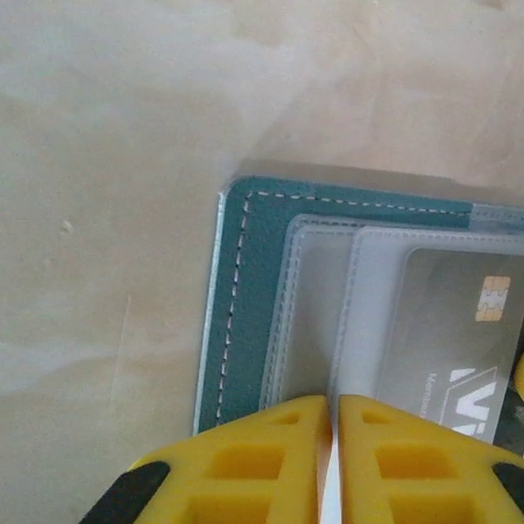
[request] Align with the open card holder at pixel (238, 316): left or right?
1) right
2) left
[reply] 2
